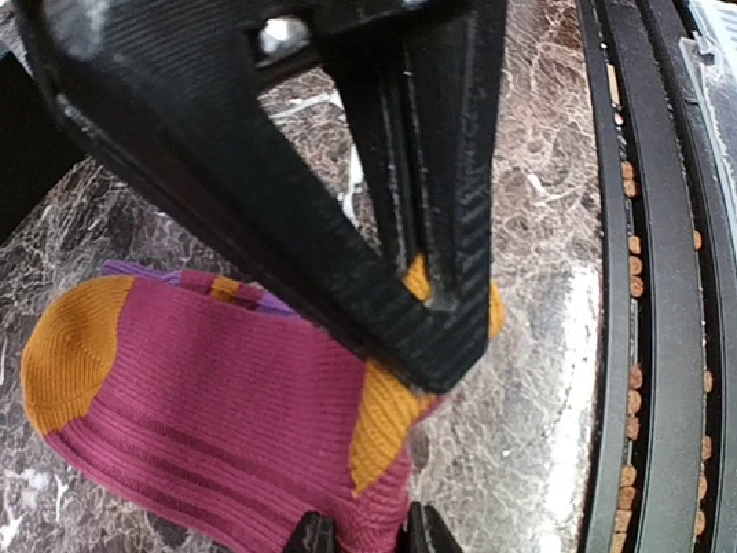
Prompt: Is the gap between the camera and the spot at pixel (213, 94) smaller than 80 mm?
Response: yes

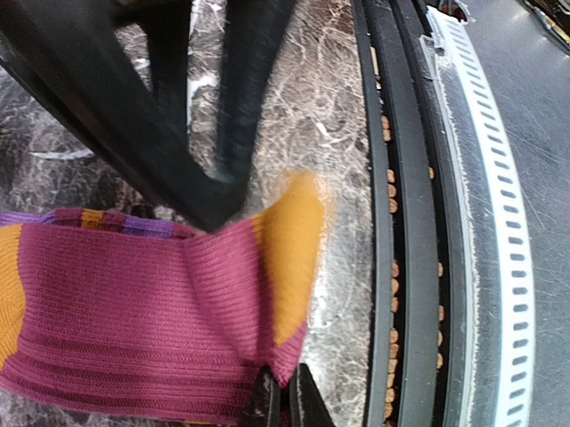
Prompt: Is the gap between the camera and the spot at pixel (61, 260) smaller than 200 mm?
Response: yes

